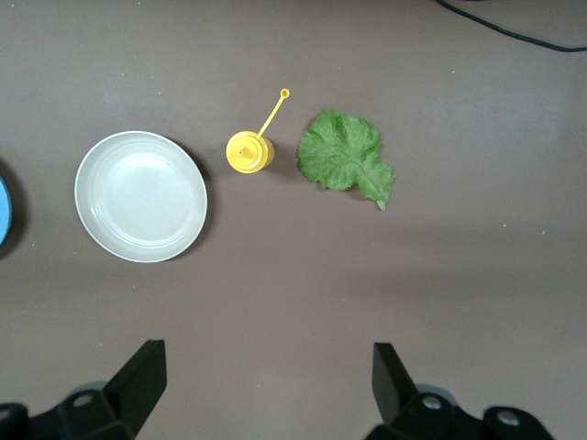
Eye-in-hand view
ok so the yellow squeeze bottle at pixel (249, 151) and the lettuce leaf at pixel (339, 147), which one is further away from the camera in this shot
The lettuce leaf
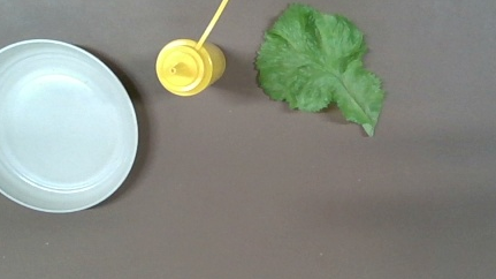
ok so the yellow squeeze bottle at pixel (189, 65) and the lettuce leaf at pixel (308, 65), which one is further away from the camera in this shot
The lettuce leaf
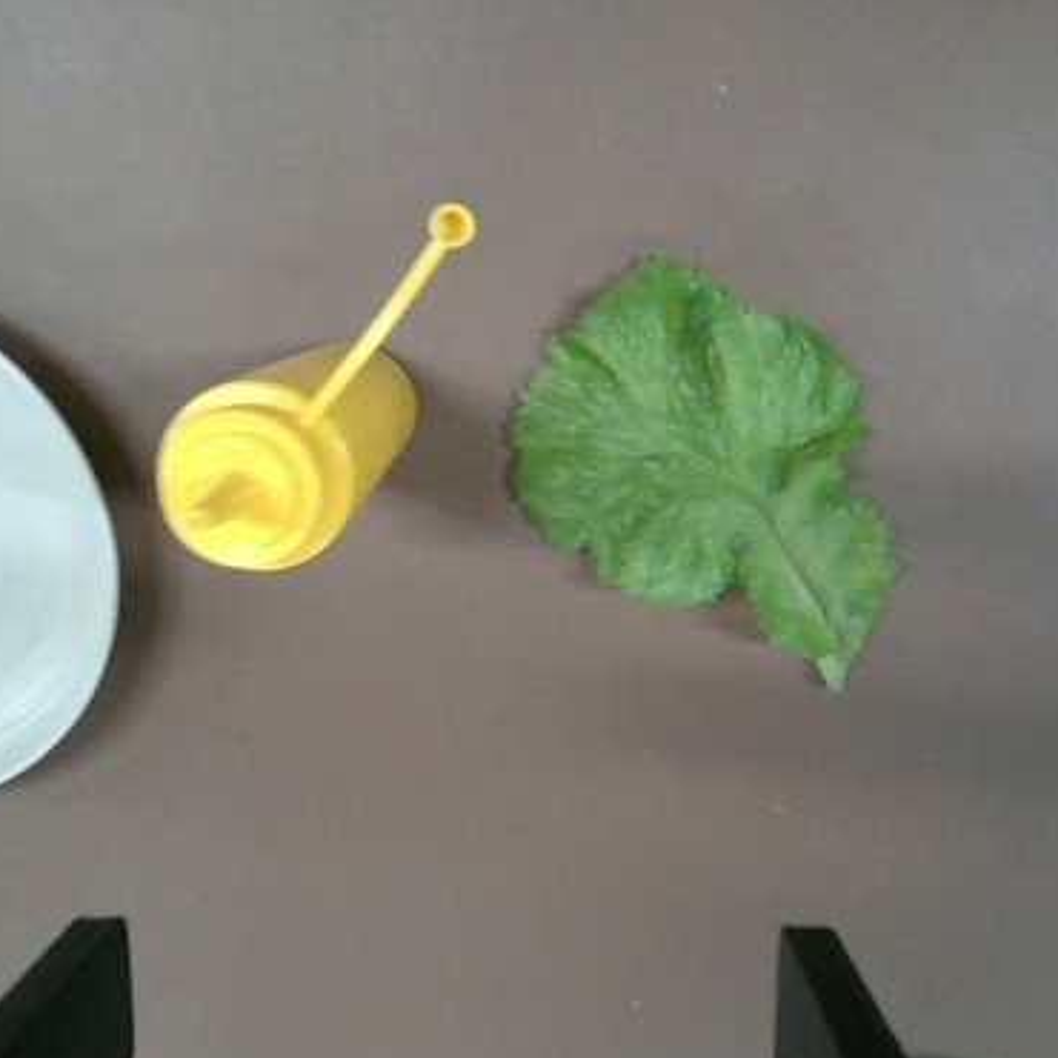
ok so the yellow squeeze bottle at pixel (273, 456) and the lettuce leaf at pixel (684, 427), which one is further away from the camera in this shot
The lettuce leaf
